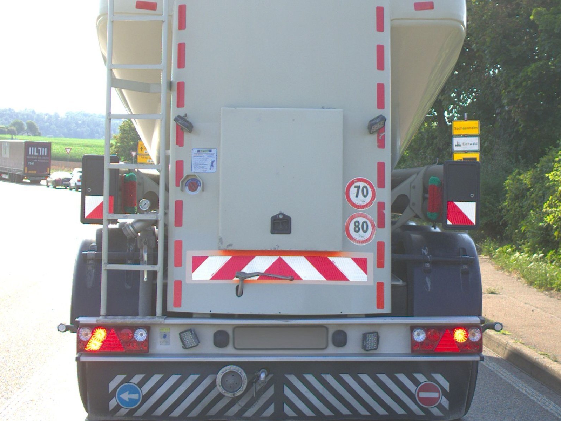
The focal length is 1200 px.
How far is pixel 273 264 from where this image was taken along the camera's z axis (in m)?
7.08

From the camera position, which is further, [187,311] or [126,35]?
[126,35]

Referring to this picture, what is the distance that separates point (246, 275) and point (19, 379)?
10.5 feet

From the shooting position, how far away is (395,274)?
287 inches

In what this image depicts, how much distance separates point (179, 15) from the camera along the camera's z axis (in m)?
7.05

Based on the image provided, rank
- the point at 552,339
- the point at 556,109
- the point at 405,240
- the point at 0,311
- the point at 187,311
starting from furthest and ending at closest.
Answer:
the point at 556,109
the point at 0,311
the point at 552,339
the point at 405,240
the point at 187,311

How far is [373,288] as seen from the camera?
23.4 ft

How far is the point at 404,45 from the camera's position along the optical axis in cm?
755

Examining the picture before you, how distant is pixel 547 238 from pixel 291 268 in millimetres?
14627

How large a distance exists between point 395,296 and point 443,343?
1.36 feet

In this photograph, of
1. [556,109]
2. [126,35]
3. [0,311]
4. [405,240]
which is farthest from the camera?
[556,109]

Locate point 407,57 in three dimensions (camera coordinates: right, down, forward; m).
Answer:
(0.80, -0.95, 7.53)

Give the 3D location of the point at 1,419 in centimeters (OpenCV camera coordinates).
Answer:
(-182, 135, 783)

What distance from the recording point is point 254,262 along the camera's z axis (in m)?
7.13

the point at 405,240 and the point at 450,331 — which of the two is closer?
the point at 450,331

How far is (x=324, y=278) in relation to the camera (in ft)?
23.2

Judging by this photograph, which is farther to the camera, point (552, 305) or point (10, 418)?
point (552, 305)

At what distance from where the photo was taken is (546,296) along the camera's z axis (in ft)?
53.5

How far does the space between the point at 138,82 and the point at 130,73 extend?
129mm

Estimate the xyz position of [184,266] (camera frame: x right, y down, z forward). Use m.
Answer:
(-0.57, 0.33, 7.16)

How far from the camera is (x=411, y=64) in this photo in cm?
770

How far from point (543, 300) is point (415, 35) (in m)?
8.86

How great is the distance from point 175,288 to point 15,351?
4567 millimetres
